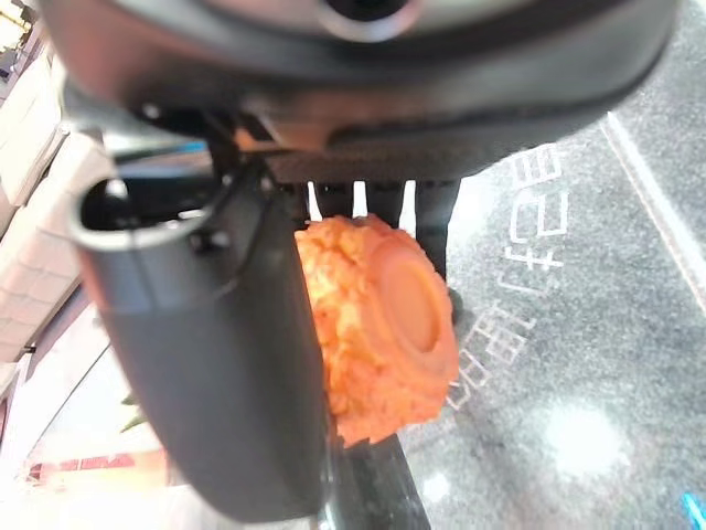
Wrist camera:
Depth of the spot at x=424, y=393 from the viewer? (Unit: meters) Roughly 0.109m
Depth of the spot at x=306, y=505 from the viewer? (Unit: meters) Roughly 0.074m
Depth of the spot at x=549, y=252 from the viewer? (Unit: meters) Roughly 0.156m
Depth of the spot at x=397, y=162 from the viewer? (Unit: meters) Roughly 0.075m
